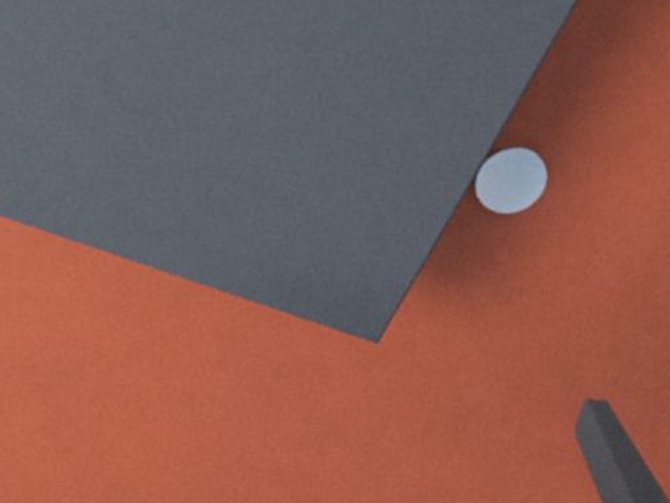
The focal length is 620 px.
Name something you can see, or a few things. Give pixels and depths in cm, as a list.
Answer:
- coin (510, 179): 18.5 cm

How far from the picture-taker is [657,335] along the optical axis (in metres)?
0.218

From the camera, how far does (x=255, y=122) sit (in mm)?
132

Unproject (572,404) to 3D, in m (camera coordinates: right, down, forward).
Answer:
(0.090, 0.058, 0.235)

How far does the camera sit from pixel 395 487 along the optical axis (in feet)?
0.851

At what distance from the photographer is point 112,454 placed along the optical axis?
0.820ft

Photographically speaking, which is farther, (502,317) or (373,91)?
(502,317)

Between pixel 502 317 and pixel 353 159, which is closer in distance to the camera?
pixel 353 159

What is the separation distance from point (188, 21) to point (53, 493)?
224 mm

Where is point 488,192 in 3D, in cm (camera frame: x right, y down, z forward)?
(4.6, -1.8, 18.8)

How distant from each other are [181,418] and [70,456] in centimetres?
5.3

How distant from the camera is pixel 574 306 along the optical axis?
0.694 feet

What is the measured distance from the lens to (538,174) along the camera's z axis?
0.605ft

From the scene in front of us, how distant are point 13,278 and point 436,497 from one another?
0.187 m

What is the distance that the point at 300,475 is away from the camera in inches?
10.08

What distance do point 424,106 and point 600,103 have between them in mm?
73

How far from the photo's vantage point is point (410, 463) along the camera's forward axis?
25.2 centimetres
